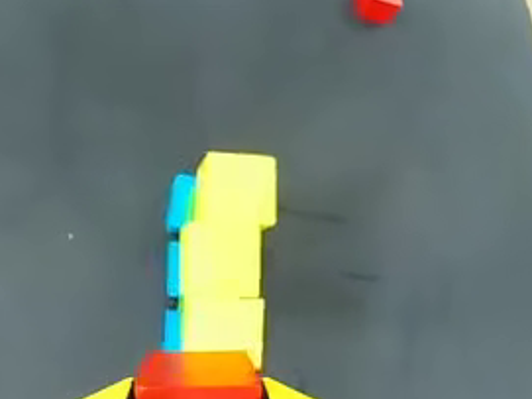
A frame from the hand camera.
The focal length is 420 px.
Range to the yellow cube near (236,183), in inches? 6.7 inches
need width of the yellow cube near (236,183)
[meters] 0.033 meters
